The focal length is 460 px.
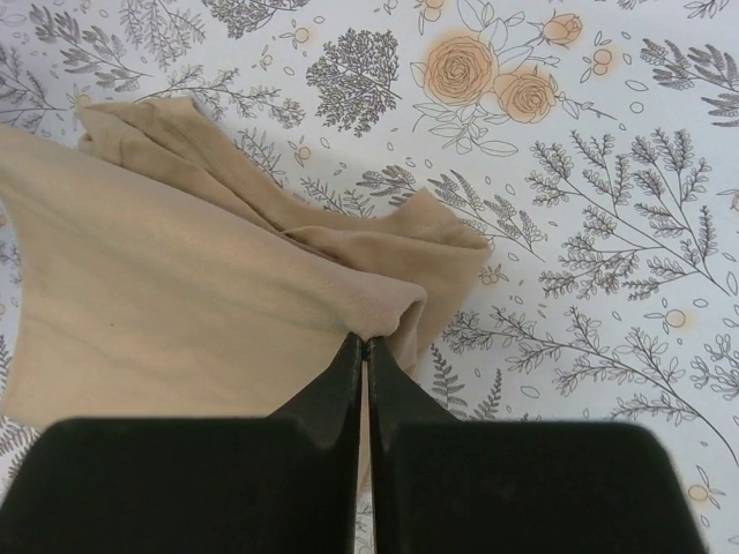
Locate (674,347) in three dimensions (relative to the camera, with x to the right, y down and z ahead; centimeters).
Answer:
(15.6, 3.4, 23.0)

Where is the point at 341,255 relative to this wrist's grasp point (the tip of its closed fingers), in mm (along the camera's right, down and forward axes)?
(-14, -33, 94)

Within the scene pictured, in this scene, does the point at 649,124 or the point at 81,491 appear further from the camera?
the point at 649,124

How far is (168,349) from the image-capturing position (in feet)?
0.853

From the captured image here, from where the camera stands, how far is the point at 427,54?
0.842 ft

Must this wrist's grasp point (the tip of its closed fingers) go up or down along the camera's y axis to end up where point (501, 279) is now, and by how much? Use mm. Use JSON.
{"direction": "up", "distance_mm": 20}

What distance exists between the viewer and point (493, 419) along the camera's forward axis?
0.250 metres

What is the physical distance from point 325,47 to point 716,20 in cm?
20.5

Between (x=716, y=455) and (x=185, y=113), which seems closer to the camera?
(x=716, y=455)

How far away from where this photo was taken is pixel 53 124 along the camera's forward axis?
12.51 inches

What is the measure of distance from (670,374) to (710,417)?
0.028m

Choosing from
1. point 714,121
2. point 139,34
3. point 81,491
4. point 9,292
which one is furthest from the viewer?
point 9,292

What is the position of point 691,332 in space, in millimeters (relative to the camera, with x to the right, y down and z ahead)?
(163, 26, 228)

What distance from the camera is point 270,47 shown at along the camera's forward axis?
0.279 metres

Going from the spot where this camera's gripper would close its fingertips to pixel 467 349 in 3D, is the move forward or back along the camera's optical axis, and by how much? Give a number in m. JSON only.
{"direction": "forward", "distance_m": 0.105}

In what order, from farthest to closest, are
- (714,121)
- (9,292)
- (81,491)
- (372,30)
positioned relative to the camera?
(9,292) > (372,30) > (714,121) > (81,491)

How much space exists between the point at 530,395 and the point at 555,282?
0.063 m

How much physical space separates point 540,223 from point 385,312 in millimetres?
142

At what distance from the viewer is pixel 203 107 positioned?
0.290 m

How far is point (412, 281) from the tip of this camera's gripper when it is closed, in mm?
94

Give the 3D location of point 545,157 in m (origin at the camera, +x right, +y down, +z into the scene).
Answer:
(0.095, -0.067, 0.243)

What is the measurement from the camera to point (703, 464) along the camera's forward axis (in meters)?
0.228

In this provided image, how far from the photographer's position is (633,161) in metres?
0.233

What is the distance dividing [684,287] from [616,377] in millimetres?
57

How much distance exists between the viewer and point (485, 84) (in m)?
0.250

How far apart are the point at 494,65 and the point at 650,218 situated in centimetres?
11.7

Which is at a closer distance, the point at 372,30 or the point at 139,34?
the point at 372,30
